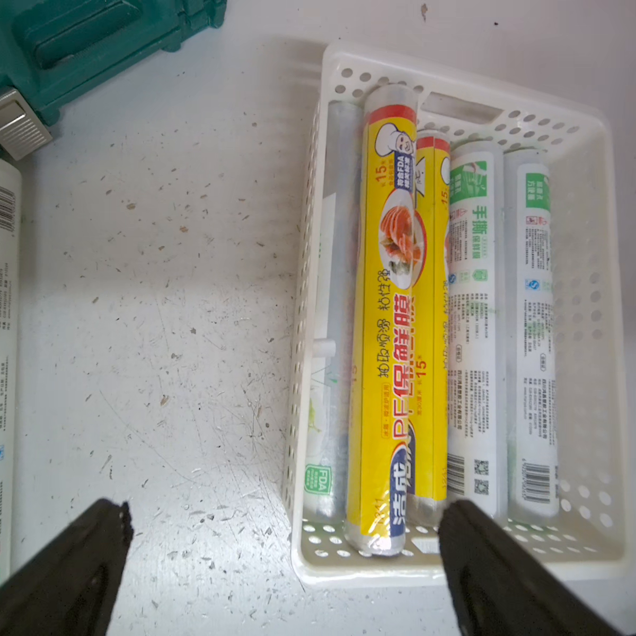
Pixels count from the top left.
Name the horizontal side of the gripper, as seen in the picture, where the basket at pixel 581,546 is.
Right.

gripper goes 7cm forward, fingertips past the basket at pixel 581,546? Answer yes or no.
No.

